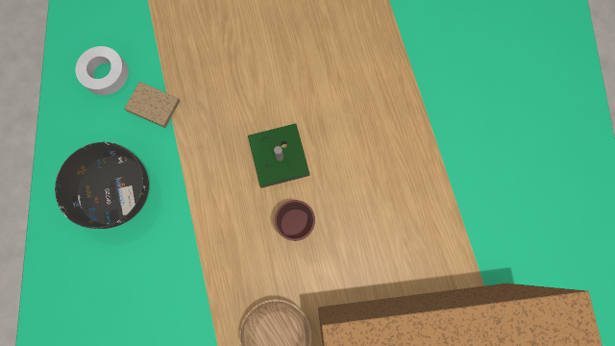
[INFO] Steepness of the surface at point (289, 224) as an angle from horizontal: 0 deg
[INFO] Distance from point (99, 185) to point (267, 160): 215 mm
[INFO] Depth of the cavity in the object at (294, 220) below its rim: 47 mm
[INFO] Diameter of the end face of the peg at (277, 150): 9 mm
